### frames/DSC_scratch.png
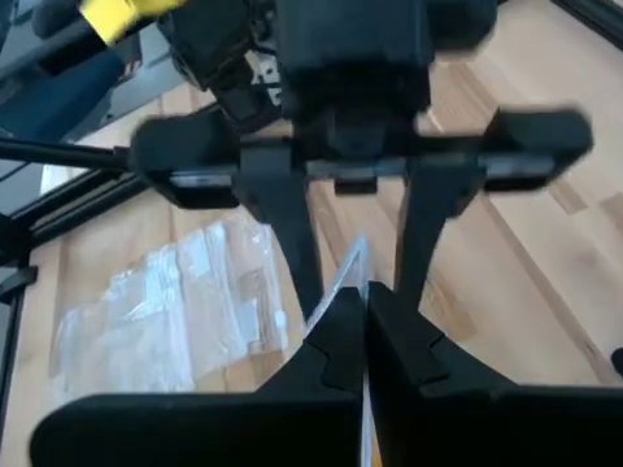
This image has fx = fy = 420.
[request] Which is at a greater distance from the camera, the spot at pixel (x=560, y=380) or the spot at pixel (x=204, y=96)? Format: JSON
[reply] {"result": "spot at pixel (x=204, y=96)"}
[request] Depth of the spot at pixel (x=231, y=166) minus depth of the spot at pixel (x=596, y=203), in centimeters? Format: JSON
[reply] {"result_cm": -15.7}
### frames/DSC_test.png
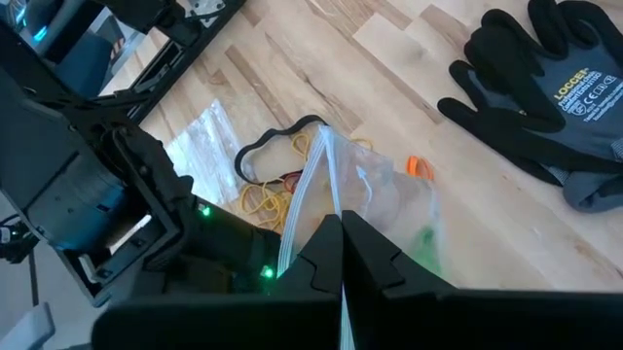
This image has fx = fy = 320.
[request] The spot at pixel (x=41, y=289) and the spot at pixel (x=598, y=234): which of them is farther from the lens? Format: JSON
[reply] {"result": "spot at pixel (x=41, y=289)"}
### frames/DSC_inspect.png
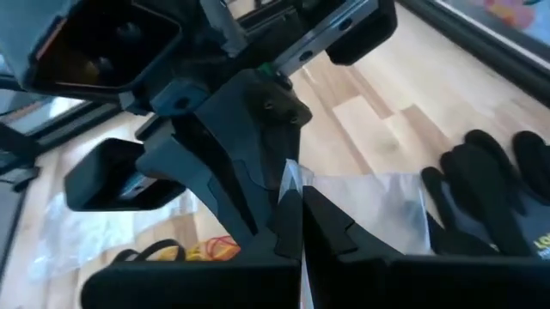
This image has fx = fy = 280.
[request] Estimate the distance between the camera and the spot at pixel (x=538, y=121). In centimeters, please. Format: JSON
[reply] {"result_cm": 27.7}
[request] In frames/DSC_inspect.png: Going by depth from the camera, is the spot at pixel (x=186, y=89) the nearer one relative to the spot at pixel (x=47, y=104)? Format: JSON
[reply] {"result": true}
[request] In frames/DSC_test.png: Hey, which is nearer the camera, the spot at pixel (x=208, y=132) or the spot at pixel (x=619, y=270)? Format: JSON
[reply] {"result": "spot at pixel (x=619, y=270)"}
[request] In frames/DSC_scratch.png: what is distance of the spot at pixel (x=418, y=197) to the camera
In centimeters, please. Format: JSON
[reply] {"result_cm": 16.3}
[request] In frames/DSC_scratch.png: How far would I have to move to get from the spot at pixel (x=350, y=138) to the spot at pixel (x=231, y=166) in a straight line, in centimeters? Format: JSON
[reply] {"result_cm": 5.0}
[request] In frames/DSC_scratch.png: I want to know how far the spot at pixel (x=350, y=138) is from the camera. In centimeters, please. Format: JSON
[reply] {"result_cm": 17.1}
